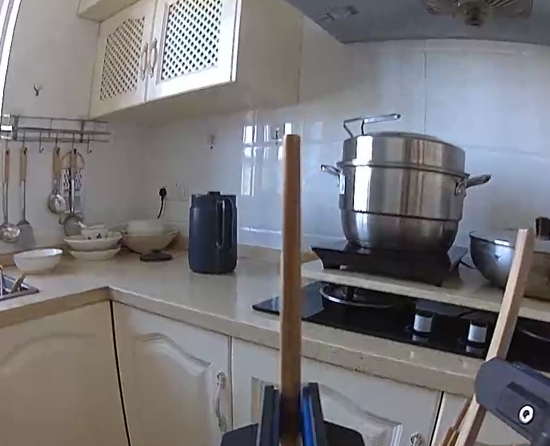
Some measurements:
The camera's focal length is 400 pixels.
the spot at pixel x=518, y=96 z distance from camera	91.2 cm.
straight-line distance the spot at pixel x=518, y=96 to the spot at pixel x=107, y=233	139.2 cm.
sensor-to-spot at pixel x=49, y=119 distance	129.2 cm.
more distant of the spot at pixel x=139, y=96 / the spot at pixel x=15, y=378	The spot at pixel x=139, y=96.
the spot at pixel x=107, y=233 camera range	135.2 cm.
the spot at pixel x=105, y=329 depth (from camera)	93.5 cm.
